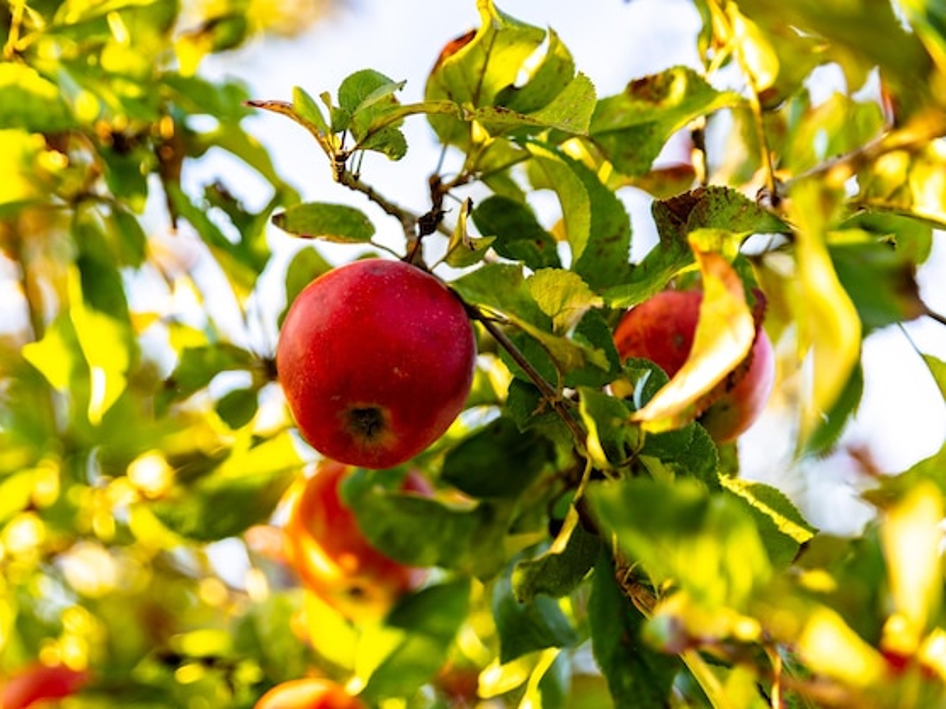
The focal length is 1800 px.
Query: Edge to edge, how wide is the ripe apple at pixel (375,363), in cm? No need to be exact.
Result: About 8 cm.
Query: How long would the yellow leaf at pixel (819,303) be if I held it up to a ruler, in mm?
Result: About 69 mm.
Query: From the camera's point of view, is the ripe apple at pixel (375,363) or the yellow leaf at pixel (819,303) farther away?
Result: The ripe apple.
